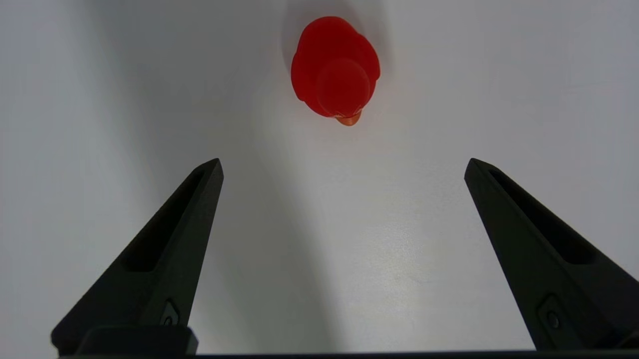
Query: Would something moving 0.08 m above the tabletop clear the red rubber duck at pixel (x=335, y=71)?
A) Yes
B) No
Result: A
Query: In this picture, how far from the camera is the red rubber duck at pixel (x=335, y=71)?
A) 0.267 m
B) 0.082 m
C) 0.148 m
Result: C
